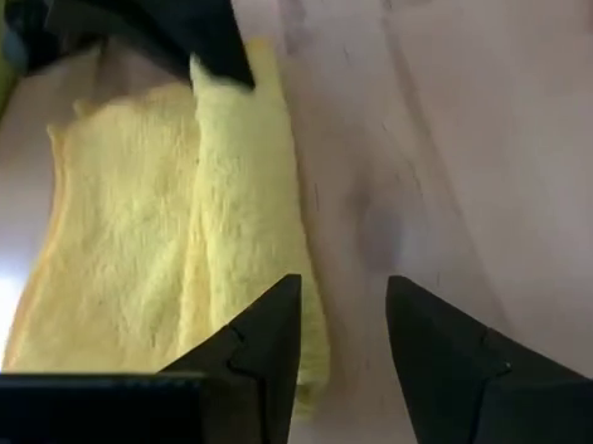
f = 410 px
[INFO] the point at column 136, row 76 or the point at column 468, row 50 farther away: the point at column 136, row 76
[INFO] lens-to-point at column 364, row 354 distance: 5.4 in
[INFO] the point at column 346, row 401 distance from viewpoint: 5.2 in
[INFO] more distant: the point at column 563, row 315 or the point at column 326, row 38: the point at column 326, row 38
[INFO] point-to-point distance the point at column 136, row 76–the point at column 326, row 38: 4.0 in
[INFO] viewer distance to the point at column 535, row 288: 5.1 in
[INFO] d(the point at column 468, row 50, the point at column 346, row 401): 5.7 in
